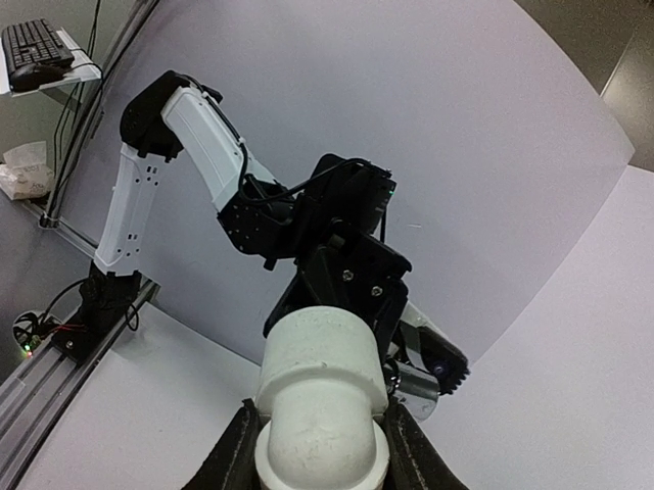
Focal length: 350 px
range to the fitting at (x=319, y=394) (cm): 8.0
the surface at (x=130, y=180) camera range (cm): 43.1
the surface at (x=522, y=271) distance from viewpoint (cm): 72.8
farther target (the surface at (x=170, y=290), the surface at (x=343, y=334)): surface at (x=170, y=290)
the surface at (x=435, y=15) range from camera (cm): 53.6
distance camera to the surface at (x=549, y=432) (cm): 51.4
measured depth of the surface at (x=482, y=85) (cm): 58.1
